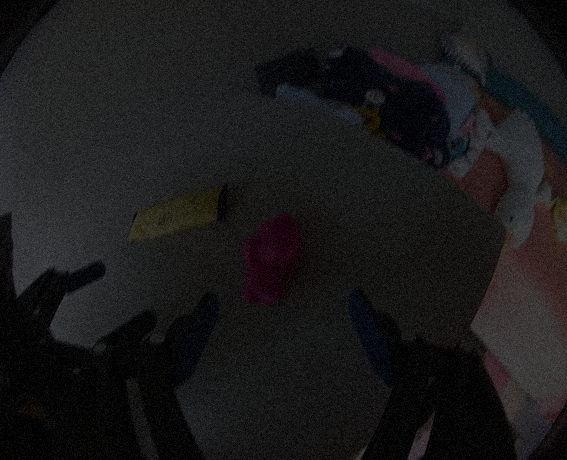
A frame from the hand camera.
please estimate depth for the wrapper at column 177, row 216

roughly 0.204 m

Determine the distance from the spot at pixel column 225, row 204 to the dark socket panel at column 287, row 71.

roughly 0.391 m

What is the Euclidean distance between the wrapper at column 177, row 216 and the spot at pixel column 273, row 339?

roughly 0.152 m

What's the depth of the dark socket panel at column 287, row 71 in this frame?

roughly 0.383 m

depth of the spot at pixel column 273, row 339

roughly 0.149 m

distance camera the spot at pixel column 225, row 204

roughly 0.206 m

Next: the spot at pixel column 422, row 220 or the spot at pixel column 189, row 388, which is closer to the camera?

the spot at pixel column 189, row 388

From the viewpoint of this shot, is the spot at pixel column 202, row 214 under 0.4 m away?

yes

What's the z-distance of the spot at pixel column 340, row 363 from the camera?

roughly 0.131 m

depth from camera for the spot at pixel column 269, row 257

roughly 0.143 m

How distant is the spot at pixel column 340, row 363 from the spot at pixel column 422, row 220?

roughly 0.138 m

